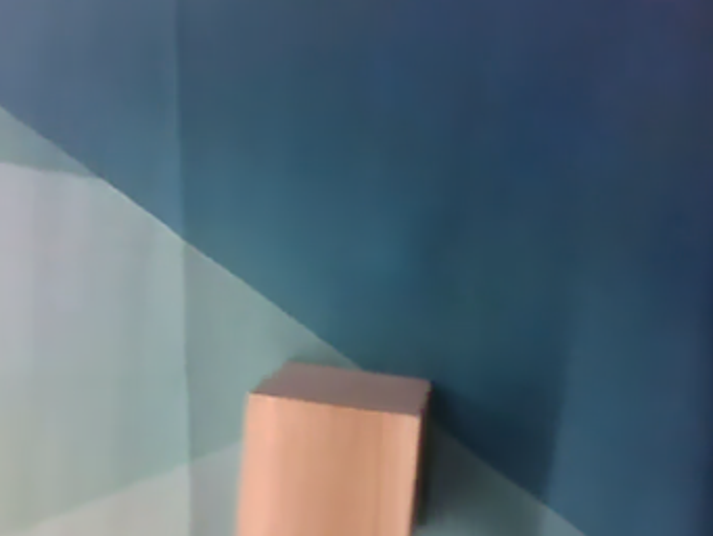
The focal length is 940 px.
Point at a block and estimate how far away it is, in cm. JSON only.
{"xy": [333, 428], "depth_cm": 30.6}
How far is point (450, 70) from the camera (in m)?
0.341
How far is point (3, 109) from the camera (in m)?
0.367
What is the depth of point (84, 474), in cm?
38.3
